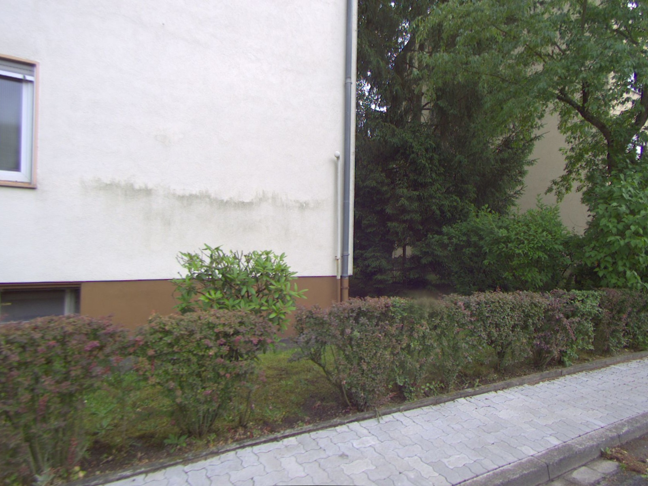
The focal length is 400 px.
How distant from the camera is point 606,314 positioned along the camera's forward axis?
18.0ft

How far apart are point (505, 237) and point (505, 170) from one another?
7.94 metres

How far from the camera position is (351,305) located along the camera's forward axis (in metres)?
8.65

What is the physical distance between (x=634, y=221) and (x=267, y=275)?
482 centimetres

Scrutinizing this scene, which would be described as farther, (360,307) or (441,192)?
(441,192)

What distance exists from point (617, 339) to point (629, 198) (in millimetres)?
1896

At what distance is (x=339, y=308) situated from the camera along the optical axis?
6516 mm

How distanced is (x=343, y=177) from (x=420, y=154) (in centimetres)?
412

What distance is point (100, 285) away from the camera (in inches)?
191

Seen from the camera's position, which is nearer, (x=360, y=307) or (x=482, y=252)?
(x=482, y=252)

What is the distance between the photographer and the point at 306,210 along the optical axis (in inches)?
249

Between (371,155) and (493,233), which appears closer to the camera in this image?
(493,233)

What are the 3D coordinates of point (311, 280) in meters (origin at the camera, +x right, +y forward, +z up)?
(-0.20, 6.40, -0.58)

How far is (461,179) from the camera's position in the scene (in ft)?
35.2

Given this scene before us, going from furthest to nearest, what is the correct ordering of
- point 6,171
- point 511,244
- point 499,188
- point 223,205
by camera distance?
point 499,188 → point 511,244 → point 223,205 → point 6,171

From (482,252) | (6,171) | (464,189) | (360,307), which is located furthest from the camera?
(464,189)

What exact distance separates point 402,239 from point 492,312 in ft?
20.6

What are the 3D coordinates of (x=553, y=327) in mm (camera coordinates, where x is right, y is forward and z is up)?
(2705, 4733, -950)

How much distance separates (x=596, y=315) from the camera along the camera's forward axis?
17.2 feet

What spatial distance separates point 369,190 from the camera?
10443 millimetres

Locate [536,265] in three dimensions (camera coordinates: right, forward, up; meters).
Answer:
(3.51, 6.62, -0.35)

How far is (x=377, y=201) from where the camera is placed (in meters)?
11.4

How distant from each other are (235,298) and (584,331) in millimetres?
4398
